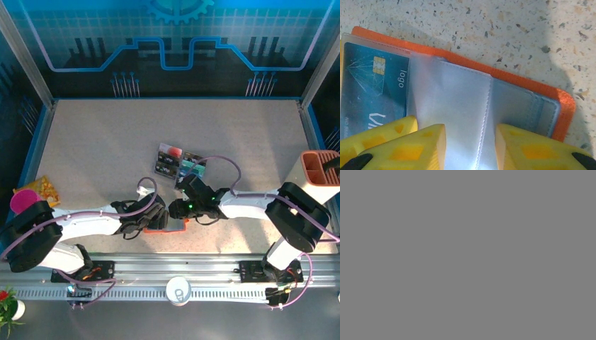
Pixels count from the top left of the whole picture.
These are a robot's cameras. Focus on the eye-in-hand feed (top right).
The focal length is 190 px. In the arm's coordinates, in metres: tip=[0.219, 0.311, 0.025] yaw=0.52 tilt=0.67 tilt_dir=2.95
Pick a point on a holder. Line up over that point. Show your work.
Holder: at (560, 109)
Going straight down, the gripper lands at: (479, 127)
Offset right in the picture ≈ 0.038 m
Offset up in the picture ≈ 0.014 m
Picture right, in the arm's axes = (cos(yaw), sin(yaw)) = (cos(0.52), sin(0.52)) = (0.868, 0.497)
Picture up, in the arm's axes = (-sin(yaw), cos(yaw)) = (-0.497, 0.868)
Move = offset right · picture right + offset up · picture up = 0.038 · (0.868, 0.497) + 0.014 · (-0.497, 0.868) = (0.026, 0.031) m
Target = tip + move = (0.219, 0.311) + (0.026, 0.031) = (0.245, 0.342) m
Length of the move = √(0.026² + 0.031²) = 0.040 m
Lined up before the move (within 0.02 m)? 0.040 ≥ 0.02, so no
